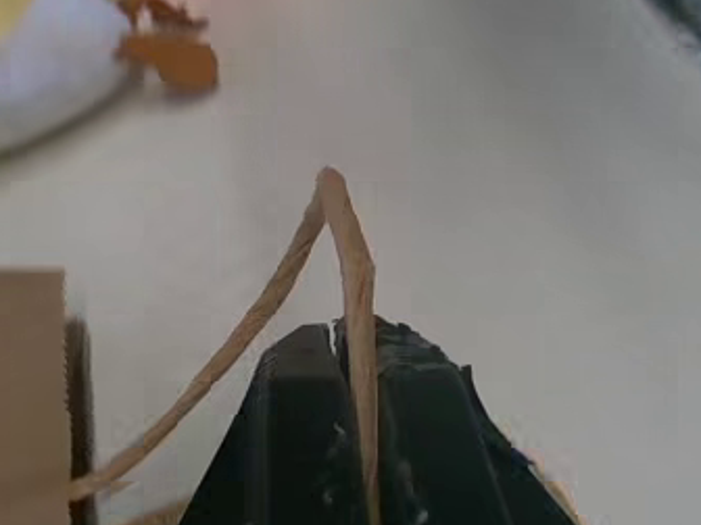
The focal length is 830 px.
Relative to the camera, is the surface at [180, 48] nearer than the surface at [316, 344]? no
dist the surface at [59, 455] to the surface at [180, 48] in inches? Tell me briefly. My estimate is 5.7 in.
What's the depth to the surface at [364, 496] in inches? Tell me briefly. Roughly 2.5 in from the viewpoint.
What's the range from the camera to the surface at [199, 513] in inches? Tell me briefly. Depth: 2.6 in.
